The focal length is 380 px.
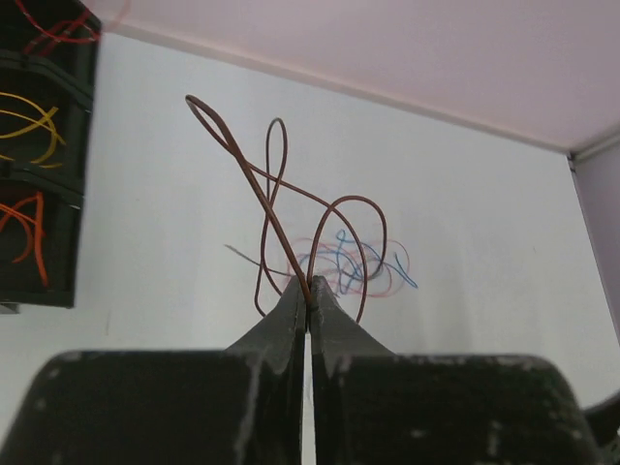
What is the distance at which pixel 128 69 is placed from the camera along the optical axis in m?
0.506

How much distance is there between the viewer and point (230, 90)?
55.6 centimetres

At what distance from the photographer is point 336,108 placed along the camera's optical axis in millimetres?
624

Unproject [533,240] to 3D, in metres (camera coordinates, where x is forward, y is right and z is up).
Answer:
(0.704, 0.412, -0.010)

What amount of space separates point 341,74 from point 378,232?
0.276m

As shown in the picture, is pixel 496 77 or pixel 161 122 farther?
pixel 496 77

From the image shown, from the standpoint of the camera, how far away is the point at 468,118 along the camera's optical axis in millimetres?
742

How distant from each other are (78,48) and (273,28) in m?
0.256

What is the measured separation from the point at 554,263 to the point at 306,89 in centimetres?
55.5

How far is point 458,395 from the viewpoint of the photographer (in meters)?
0.032

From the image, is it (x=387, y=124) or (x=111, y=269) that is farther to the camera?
(x=387, y=124)

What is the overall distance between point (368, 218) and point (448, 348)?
225 mm

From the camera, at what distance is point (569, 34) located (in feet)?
1.867

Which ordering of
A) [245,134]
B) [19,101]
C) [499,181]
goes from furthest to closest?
[499,181]
[245,134]
[19,101]

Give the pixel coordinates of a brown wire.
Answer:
[267,199]

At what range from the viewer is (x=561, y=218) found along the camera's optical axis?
2.486 feet

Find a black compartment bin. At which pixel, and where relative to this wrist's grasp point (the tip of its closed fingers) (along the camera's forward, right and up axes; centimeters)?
(80, 164), offset (26.2, -25.3, 9.6)

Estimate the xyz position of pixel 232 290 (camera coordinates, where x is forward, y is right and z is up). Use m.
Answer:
(0.464, -0.099, -0.067)

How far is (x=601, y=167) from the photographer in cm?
84.0
